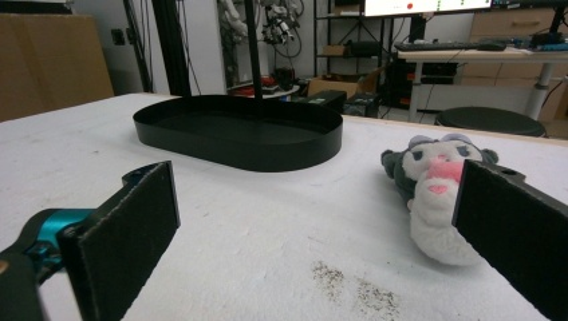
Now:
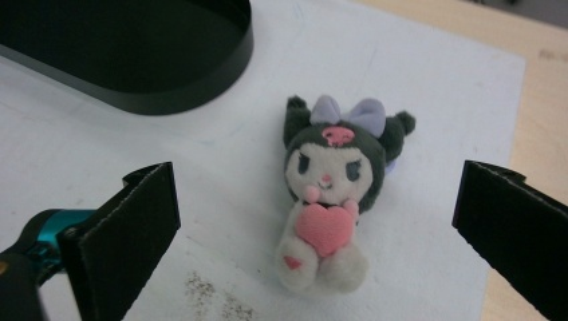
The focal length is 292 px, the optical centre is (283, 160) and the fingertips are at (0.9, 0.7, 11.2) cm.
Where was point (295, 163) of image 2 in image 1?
[410, 156]
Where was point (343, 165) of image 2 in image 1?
[453, 146]
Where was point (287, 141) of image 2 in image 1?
[390, 170]
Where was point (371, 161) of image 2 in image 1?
[476, 147]
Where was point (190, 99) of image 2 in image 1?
[297, 158]
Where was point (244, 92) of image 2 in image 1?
[340, 163]
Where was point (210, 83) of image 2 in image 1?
[317, 148]
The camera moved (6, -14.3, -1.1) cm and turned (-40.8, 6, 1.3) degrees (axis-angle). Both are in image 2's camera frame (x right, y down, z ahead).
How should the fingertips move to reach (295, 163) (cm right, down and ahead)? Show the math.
Match in image 1: (410, 156)
Lens distortion: small
Without the rotation = (410, 156) rotated by (40.8, -6, -1.3) degrees = (406, -96)
Shift in y = -96 - 163 = -259 px
Pixels from centre = -96 - 160 = -256 px
Depth = (focal length · move down - pixels from centre · move ahead) / shift = (292 · (-14.3) - (-256) · (-1.1)) / (-259) = (-4175.6 - 281.6) / (-259) = -4457.2 / (-259) = 17.2 cm
Right of the camera = (x - centre x) · depth / focal length = (295 - 283) · 17.2 / 292 = 0.7 cm
Down from the camera = (y - centre y) · depth / focal length = (163 - 160) · 17.2 / 292 = 0.2 cm
Offset = (right, down, depth) - fingertips = (0.7, 0.2, 17.2) - (0.9, 0.7, 11.2) = (-0.2, -0.5, 6.0) cm
Would the fingertips close on that exact spot? no
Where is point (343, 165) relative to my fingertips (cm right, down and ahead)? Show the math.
Match in image 1: (453, 146)
Lens distortion: small
Without the rotation = (453, 146) rotated by (40.8, -6, -1.3) degrees = (463, -112)
Shift in y = -112 - 165 = -277 px
Pixels from centre = -112 - 160 = -272 px
Depth = (focal length · move down - pixels from centre · move ahead) / shift = (292 · (-14.3) - (-272) · (-1.1)) / (-277) = (-4175.6 - 299.2) / (-277) = -4474.8 / (-277) = 16.2 cm
Right of the camera = (x - centre x) · depth / focal length = (343 - 283) · 16.2 / 292 = 3.3 cm
Down from the camera = (y - centre y) · depth / focal length = (165 - 160) · 16.2 / 292 = 0.3 cm
Offset = (right, down, depth) - fingertips = (3.3, 0.3, 16.2) - (0.9, 0.7, 11.2) = (2.4, -0.4, 5.0) cm
Would the fingertips close on that exact spot? no
